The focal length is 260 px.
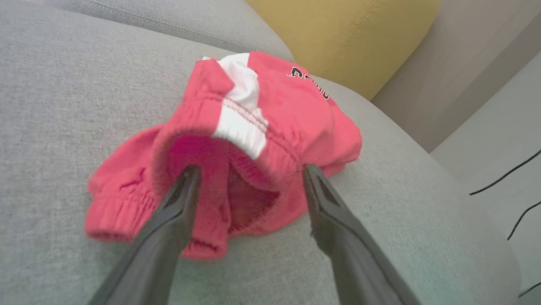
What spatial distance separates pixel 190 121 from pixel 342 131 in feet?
0.58

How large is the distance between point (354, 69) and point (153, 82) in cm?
65.8

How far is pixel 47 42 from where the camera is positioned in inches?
7.60

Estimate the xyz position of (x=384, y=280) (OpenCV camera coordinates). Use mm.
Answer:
(27, 31, 63)

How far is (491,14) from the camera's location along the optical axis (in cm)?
69.7

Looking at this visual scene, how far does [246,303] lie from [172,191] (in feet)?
0.28

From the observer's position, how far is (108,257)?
0.11 meters

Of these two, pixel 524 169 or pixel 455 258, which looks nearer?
pixel 455 258

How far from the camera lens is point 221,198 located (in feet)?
0.41

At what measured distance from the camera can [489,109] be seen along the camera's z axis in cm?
90.8

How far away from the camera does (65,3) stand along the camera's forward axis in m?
0.40

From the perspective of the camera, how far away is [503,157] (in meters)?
0.88

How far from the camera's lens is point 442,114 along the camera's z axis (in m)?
0.80

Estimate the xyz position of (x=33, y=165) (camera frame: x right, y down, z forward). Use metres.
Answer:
(-0.121, 0.007, 0.121)

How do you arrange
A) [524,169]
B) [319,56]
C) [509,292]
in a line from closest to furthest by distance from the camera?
1. [509,292]
2. [319,56]
3. [524,169]

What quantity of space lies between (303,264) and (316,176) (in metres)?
0.10

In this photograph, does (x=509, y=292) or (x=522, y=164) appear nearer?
(x=509, y=292)

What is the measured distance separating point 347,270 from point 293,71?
11.31 inches

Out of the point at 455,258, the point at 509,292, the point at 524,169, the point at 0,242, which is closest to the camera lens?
the point at 0,242

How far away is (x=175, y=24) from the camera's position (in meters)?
0.49

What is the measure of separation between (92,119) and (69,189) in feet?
0.18

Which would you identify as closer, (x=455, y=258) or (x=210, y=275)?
(x=210, y=275)

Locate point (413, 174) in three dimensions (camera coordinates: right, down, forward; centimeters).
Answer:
(20.4, 3.1, 38.6)
